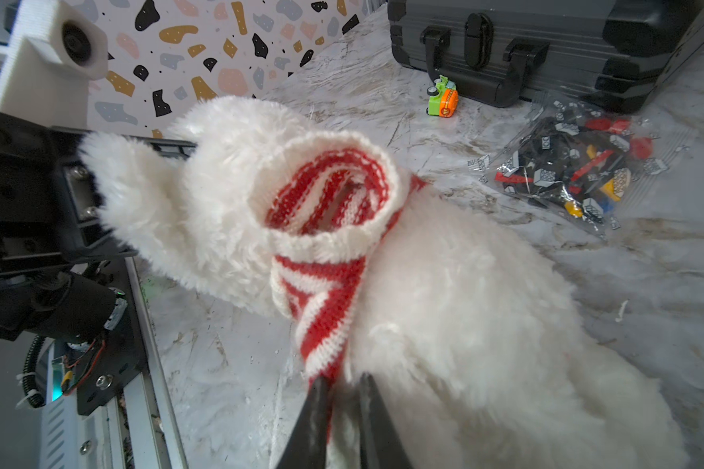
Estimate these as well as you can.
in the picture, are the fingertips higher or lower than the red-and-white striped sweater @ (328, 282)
lower
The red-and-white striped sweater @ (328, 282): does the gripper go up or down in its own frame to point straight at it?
up
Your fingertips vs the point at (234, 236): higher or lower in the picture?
lower
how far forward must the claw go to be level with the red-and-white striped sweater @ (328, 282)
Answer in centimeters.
1.0 centimeters
